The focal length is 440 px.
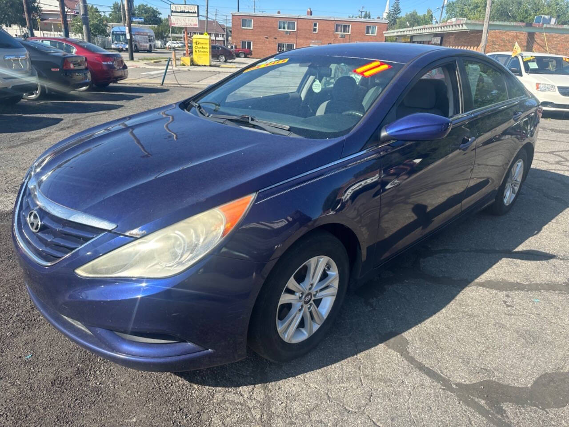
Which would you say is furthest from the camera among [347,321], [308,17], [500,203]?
[308,17]

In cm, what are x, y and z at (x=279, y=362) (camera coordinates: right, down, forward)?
(-3, 80, 238)

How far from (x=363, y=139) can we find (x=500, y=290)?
1.72 m

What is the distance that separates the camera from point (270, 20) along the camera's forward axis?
6106 cm

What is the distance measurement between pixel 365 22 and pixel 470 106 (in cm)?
6389

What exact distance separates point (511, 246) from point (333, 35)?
62.9 m

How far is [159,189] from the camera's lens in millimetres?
2078

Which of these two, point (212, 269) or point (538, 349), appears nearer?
point (212, 269)

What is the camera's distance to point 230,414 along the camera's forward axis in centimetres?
213

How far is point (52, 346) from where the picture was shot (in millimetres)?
2498

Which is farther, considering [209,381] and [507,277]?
[507,277]

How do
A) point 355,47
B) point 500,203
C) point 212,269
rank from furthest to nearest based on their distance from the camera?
point 500,203, point 355,47, point 212,269

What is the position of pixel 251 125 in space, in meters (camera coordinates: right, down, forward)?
(-0.21, -0.56, 2.85)

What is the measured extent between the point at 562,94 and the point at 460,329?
35.2 ft

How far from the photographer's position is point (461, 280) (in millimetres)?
3439

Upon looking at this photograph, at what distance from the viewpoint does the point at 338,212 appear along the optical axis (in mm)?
2338

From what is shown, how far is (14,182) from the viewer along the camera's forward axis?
496 centimetres

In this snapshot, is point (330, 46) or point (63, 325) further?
point (330, 46)

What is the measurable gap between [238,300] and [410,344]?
1.26 meters

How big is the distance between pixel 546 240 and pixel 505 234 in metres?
0.38

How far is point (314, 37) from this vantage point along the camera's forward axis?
2442 inches

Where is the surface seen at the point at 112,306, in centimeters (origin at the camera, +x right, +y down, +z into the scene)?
(-73, 40, 189)

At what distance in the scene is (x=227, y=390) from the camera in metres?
2.28
